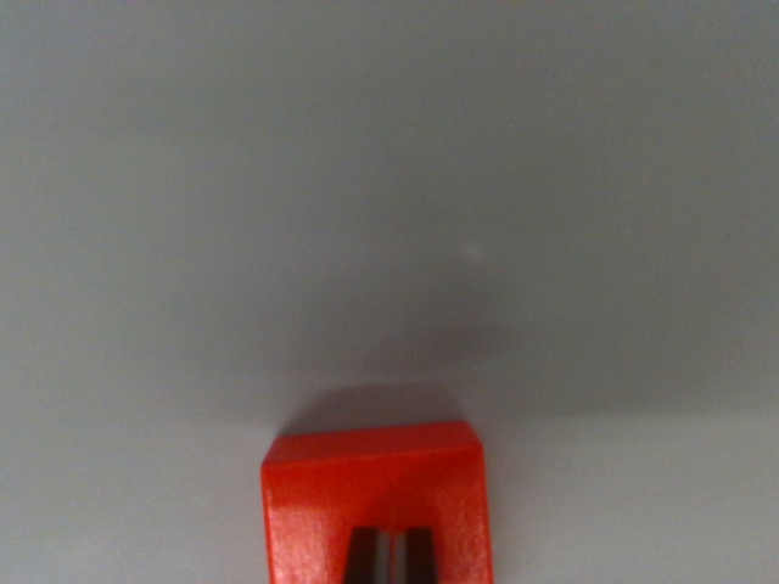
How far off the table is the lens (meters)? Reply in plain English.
It's 0.162 m up.
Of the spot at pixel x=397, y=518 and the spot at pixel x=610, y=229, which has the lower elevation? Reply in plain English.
The spot at pixel x=610, y=229 is lower.
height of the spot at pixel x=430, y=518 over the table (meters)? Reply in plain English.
It's 0.021 m up.
